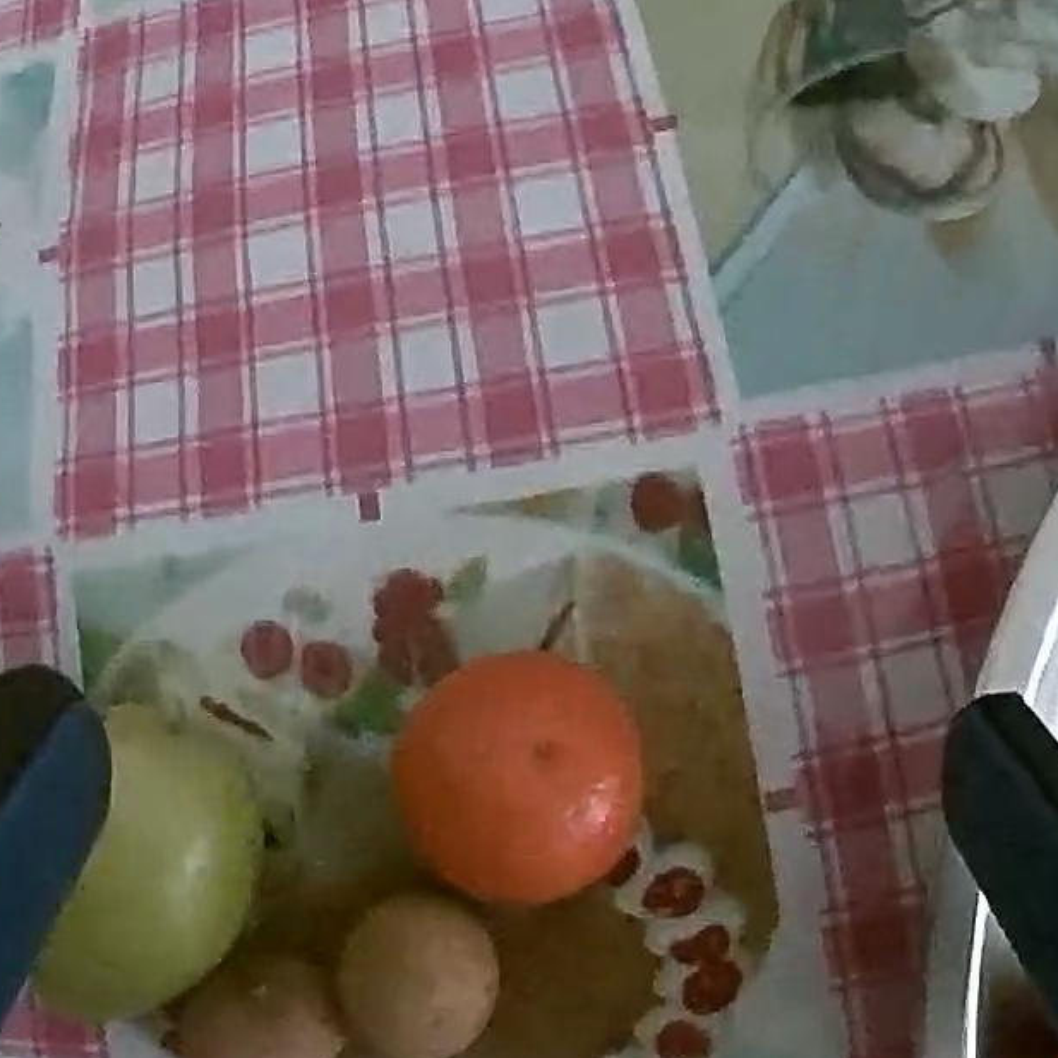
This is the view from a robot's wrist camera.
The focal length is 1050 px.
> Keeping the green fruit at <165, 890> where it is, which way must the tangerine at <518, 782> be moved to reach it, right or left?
left
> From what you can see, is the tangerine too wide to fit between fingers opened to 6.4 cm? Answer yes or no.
No.
